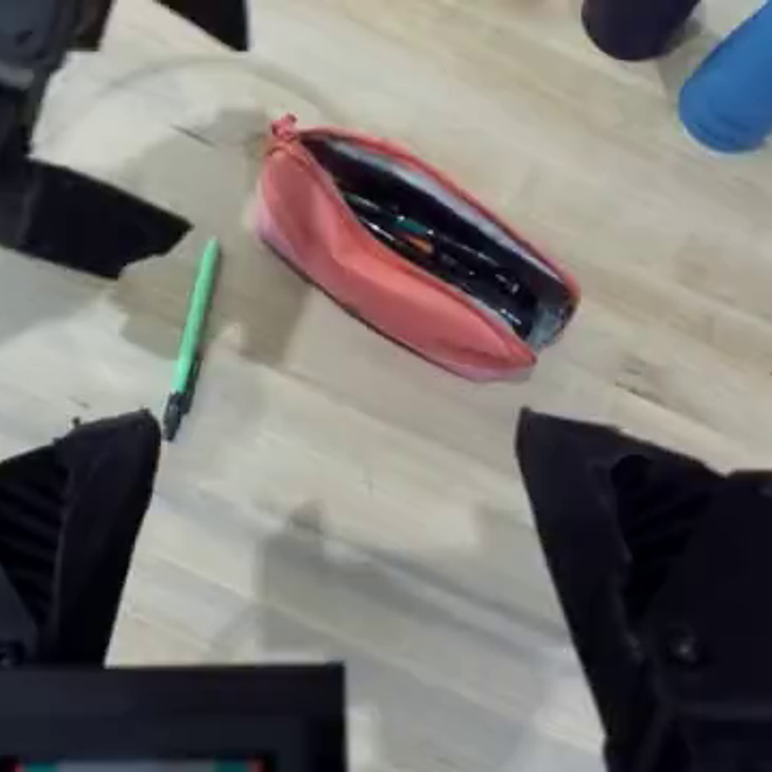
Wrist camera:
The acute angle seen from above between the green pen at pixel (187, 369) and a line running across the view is 80 degrees.
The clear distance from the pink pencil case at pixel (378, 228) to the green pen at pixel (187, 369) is 3.0 centimeters.
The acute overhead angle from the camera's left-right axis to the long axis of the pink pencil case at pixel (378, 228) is 37 degrees.
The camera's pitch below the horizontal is 78 degrees.
